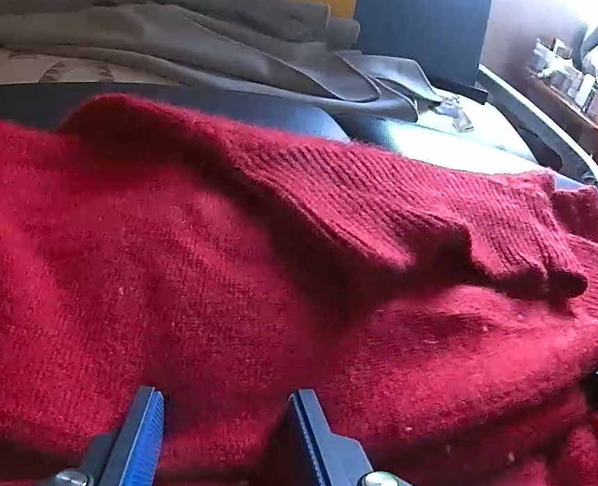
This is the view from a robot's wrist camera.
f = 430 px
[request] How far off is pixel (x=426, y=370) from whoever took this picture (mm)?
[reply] 136mm.
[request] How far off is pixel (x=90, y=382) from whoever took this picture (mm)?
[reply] 103mm.
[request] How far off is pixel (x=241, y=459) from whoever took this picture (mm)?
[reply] 103mm.
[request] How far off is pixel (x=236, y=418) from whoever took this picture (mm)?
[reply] 113mm.
